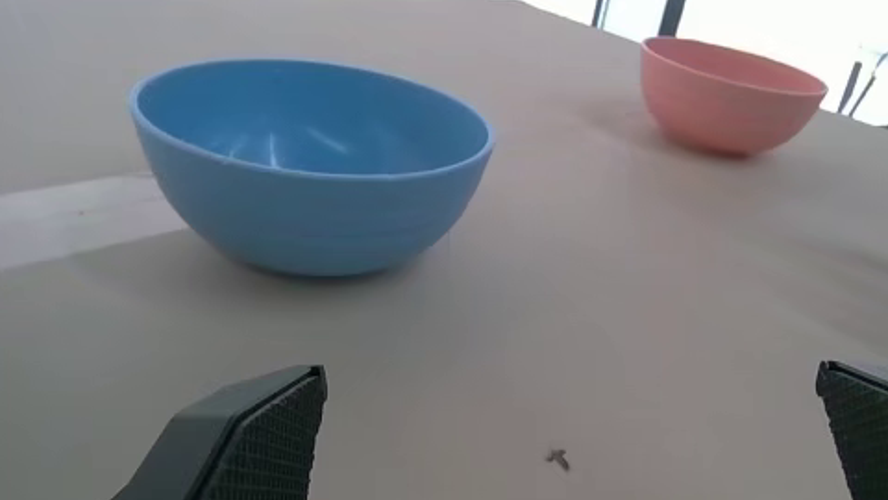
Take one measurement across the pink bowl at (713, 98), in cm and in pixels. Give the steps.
True span ≈ 11.9 cm
Edge pixels: (642, 82), (808, 119)
Span in pixels = √((808 − 642)² + (119 − 82)²) = 170 px
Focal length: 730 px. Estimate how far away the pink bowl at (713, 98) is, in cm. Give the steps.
Depth = focal length × true span / span in pixels = 730 × 11.9 / 170 = 51.1 cm
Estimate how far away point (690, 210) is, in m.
0.421
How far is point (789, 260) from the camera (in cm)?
38.3
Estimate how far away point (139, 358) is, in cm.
22.9
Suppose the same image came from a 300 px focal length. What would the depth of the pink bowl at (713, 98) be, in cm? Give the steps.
Depth = focal length × true span / span in pixels = 300 × 11.9 / 170 = 21.0 cm
